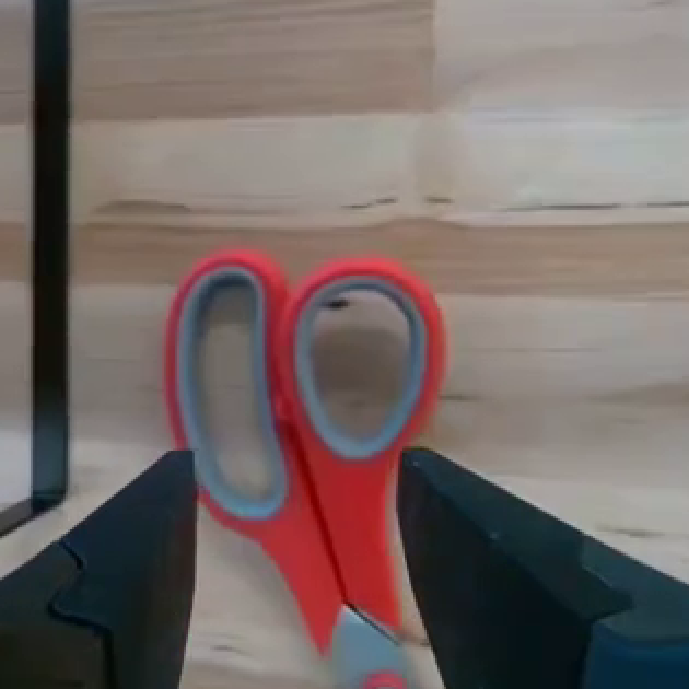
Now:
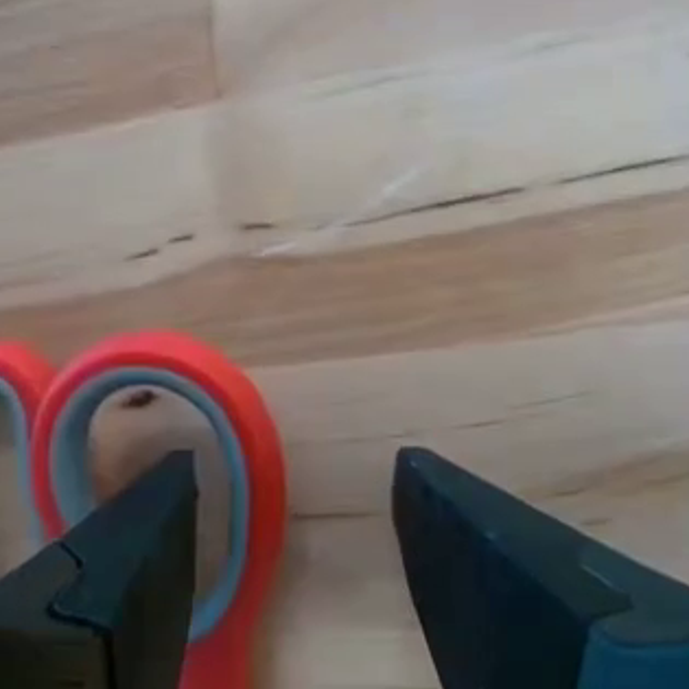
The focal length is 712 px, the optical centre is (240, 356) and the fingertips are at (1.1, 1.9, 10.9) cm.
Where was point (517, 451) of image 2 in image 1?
[584, 371]
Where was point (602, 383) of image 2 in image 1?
[645, 335]
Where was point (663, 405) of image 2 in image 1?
[681, 354]
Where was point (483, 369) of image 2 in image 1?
[574, 316]
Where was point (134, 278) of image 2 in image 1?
[349, 221]
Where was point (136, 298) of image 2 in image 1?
[349, 235]
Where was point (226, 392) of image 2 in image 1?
[414, 304]
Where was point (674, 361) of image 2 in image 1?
out of view
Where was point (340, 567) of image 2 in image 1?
[464, 432]
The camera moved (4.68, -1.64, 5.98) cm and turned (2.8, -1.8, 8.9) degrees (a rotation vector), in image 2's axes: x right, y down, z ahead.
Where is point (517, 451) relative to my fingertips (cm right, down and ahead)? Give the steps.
Same point in image 1: (584, 371)
Lens distortion: small
With the camera's turn undone = (584, 371) rotated by (-2.8, 1.8, -8.9) degrees = (613, 350)
Shift in y = 350 - 451 = -101 px
Pixels from centre = 350 - 356 = -6 px
Depth = (focal length × move down - pixels from centre × move ahead) / shift = (712 × (-1.64) - (-6) × 5.98) / (-101) = (-1167.68 - (-35.88)) / (-101) = -1131.8 / (-101) = 11.2 cm
Right of the camera = (x - centre x) × depth / focal length = (517 - 240) × 11.2 / 712 = 4.4 cm
Down from the camera = (y - centre y) × depth / focal length = (451 - 356) × 11.2 / 712 = 1.5 cm
From the fingertips = (right, down, depth) - fingertips = (4.4, 1.5, 11.2) - (1.1, 1.9, 10.9) = (3.3, -0.4, 0.3) cm
Between the fingers? maybe
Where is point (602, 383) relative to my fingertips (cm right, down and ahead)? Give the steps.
Same point in image 1: (645, 335)
Lens distortion: small
With the camera's turn undone = (645, 335) rotated by (-2.8, 1.8, -8.9) degrees = (668, 304)
Shift in y = 304 - 383 = -79 px
Pixels from centre = 304 - 356 = -52 px
Depth = (focal length × move down - pixels from centre × move ahead) / shift = (712 × (-1.64) - (-52) × 5.98) / (-79) = (-1167.68 - (-310.96)) / (-79) = -856.72 / (-79) = 10.8 cm
Right of the camera = (x - centre x) × depth / focal length = (602 - 240) × 10.8 / 712 = 5.5 cm
Down from the camera = (y - centre y) × depth / focal length = (383 - 356) × 10.8 / 712 = 0.4 cm
From the fingertips = (right, down, depth) - fingertips = (5.5, 0.4, 10.8) - (1.1, 1.9, 10.9) = (4.4, -1.5, -0.1) cm
Between the fingers? maybe
